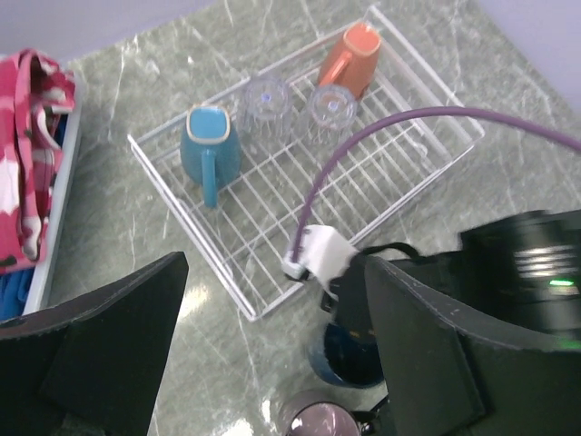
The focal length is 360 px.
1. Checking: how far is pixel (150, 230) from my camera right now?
52 cm
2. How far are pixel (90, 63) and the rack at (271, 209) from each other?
39 cm
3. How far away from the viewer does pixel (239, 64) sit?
62 cm
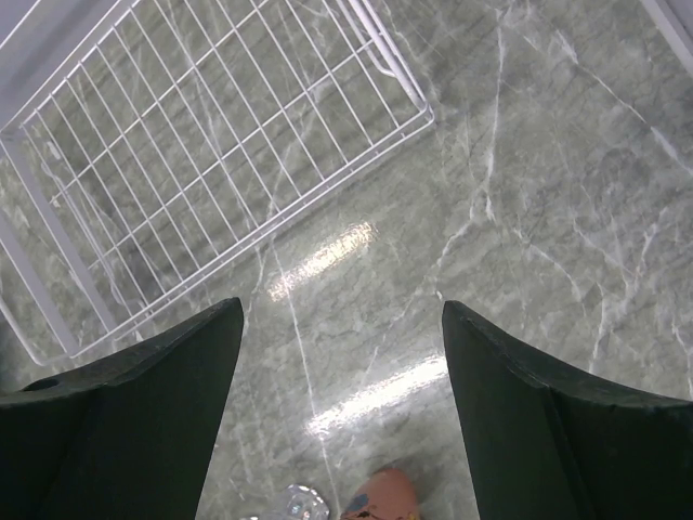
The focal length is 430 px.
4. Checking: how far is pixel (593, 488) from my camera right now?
6 cm
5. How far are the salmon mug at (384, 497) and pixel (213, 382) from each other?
33 cm
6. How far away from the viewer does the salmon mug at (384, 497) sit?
39 cm
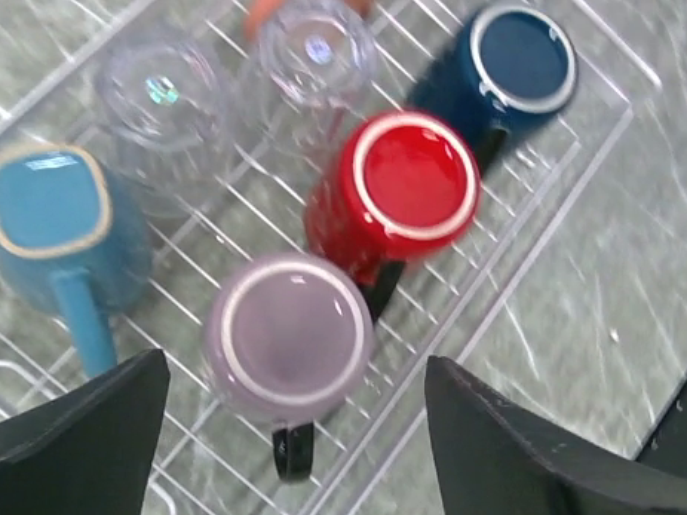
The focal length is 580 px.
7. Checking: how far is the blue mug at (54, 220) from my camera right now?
24 cm
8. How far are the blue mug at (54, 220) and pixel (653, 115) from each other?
53 cm
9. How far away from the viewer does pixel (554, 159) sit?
51 cm
